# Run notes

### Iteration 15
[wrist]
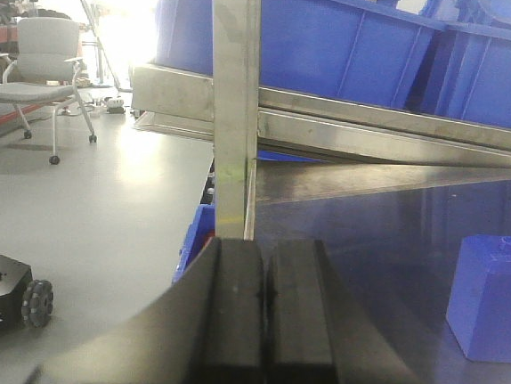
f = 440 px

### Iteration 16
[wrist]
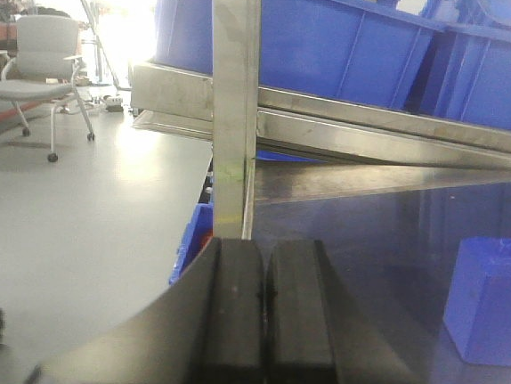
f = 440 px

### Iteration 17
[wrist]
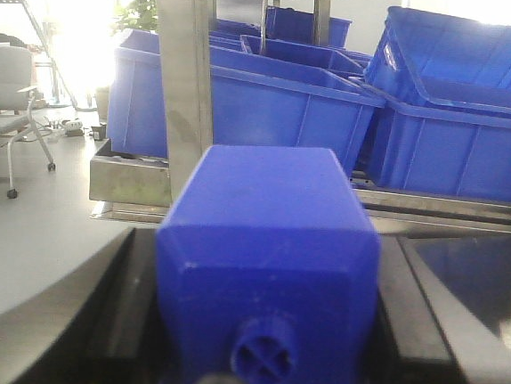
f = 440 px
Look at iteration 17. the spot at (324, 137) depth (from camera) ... 76.4 centimeters.
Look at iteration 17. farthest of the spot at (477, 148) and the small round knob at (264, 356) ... The spot at (477, 148).
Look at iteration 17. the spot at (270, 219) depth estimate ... 8.4 centimeters.
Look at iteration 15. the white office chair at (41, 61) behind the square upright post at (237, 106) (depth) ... 194.4 centimeters.
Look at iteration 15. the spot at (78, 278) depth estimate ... 134.0 centimeters.
